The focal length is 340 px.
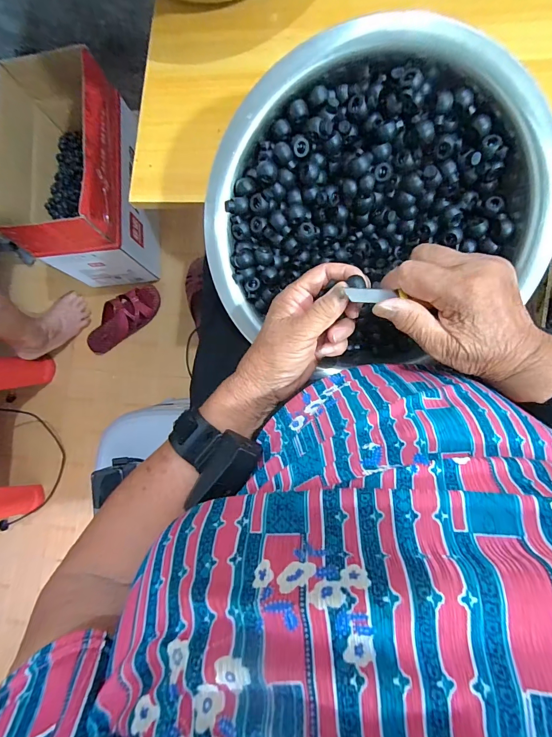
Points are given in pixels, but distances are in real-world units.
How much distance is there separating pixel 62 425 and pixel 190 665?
98.1 centimetres

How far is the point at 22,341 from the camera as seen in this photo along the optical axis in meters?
0.820

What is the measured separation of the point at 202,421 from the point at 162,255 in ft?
2.531

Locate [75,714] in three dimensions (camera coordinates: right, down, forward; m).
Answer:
(-0.091, 0.156, 0.156)

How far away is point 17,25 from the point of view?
80.0cm

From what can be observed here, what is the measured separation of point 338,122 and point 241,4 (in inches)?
12.22

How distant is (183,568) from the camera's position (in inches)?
6.67

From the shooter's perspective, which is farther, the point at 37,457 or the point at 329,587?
the point at 37,457

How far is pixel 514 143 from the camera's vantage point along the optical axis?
0.275 m

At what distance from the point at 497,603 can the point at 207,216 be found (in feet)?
1.074

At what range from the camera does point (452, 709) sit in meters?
0.116

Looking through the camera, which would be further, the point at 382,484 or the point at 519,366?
the point at 519,366

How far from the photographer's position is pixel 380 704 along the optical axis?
0.119 metres

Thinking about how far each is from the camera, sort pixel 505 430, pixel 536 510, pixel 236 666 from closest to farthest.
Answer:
pixel 236 666, pixel 536 510, pixel 505 430

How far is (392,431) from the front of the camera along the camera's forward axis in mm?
221

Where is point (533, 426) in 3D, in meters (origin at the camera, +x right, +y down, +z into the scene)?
(0.171, 0.038, 0.230)

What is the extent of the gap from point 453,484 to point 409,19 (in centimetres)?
32.7

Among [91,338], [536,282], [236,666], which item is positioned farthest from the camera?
[91,338]

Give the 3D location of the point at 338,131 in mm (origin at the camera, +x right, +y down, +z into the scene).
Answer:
(53, -201, 289)

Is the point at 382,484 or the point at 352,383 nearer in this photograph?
the point at 382,484

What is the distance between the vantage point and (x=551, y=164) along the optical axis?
26.3 cm

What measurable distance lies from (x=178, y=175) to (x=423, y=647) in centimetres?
47.5

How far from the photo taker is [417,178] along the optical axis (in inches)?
11.67
